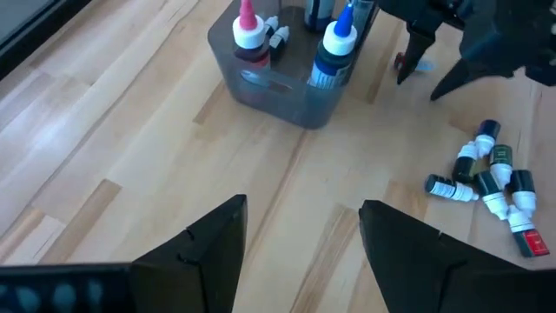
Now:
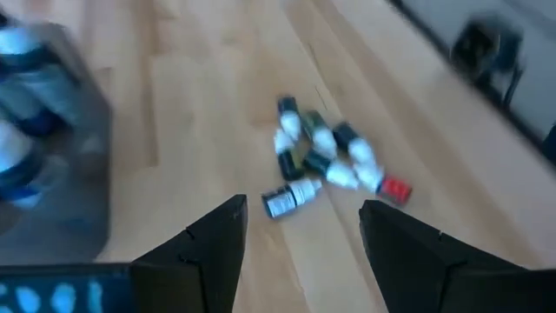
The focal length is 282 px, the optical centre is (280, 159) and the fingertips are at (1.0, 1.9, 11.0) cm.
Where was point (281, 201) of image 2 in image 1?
[445, 188]
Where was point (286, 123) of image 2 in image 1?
[480, 141]
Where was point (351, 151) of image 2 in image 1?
[516, 195]
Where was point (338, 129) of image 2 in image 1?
[518, 173]
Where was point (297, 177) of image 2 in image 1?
[464, 182]
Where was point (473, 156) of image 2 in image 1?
out of view
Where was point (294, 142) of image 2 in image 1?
[478, 158]
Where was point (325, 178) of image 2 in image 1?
[482, 197]
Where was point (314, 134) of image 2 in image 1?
[496, 162]
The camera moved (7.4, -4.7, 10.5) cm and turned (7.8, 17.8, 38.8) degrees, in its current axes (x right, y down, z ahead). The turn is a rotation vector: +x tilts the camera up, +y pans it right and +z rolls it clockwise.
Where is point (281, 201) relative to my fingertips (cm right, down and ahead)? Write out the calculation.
Match in image 1: (445, 188)
Lens distortion: small
Without the rotation = (445, 188) rotated by (-7.8, -17.8, -38.8) degrees = (344, 148)
Disparity in x = 344 − 281 = 63 px
Pixels from centre = 344 − 280 = 64 px
Depth = (focal length × move right − pixels from centre × move ahead) ÷ disparity = (282 × 7.4 − 64 × 10.5) ÷ 63 = (2086.8 − 672) ÷ 63 = 1414.8 ÷ 63 = 22.5 cm
Right of the camera = (x − centre x) × depth ÷ focal length = (281 − 280) × 22.5 ÷ 282 = 0.1 cm
Down from the camera = (y − centre y) × depth ÷ focal length = (201 − 159) × 22.5 ÷ 282 = 3.4 cm
From the fingertips = (right, down, depth) − fingertips = (0.1, 3.4, 22.5) − (1.0, 1.9, 11.0) = (-0.9, 1.5, 11.5) cm
Between the fingers? no
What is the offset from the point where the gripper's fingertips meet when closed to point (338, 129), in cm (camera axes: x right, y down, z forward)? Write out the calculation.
Match in image 1: (518, 173)
Lens distortion: small, but the shift is too small to rely on once the turn is undone
Depth by eye ≈ 26.1 cm
Right of the camera = (x − centre x) × depth ÷ focal length = (338 − 280) × 26.1 ÷ 282 = 5.4 cm
Down from the camera = (y − centre y) × depth ÷ focal length = (129 − 159) × 26.1 ÷ 282 = -2.8 cm
From the fingertips = (right, down, depth) − fingertips = (5.4, -2.8, 26.1) − (1.0, 1.9, 11.0) = (4.4, -4.7, 15.1) cm
Between the fingers? no
